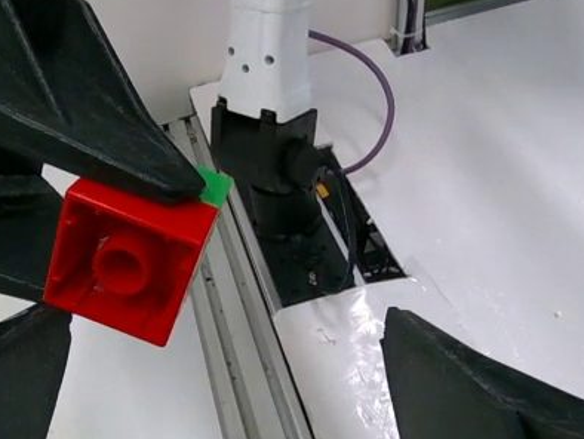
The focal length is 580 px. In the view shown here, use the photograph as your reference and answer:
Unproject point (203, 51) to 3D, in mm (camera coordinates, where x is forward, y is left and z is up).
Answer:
(753, 114, 215)

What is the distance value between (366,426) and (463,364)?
1.157ft

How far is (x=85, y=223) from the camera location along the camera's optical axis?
0.426 feet

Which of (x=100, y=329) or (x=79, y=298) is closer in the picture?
(x=79, y=298)

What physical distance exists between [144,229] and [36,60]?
5.4 centimetres

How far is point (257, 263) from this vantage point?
1.830 ft

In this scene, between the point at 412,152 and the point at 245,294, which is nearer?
the point at 245,294

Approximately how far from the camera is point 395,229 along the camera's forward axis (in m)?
0.582

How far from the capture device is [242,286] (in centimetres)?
55.6

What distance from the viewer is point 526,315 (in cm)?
50.0

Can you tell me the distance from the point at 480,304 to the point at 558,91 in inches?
13.43

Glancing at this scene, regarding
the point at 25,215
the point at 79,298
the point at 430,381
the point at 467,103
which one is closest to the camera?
the point at 430,381

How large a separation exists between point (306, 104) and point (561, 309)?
27.3cm

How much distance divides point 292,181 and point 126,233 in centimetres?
36.5

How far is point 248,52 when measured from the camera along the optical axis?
1.447ft

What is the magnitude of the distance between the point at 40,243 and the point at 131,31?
0.611m

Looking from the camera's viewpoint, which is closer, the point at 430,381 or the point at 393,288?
the point at 430,381

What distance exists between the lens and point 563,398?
91mm

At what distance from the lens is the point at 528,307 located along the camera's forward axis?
505 mm

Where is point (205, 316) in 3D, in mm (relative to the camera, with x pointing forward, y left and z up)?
(529, 80, -90)

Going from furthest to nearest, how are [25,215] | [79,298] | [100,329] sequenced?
[100,329] → [25,215] → [79,298]

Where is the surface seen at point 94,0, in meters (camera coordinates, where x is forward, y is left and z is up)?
(0.668, 0.228, 0.252)

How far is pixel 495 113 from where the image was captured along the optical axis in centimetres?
69.9
